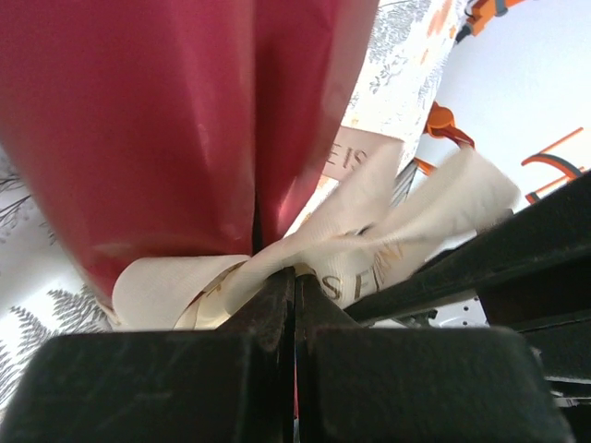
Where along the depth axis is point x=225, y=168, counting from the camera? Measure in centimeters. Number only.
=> 9.5
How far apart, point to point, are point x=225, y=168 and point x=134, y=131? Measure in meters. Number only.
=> 0.023
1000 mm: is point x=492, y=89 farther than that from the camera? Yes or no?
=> no
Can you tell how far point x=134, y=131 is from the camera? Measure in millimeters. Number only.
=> 82
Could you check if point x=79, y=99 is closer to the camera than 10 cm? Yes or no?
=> yes
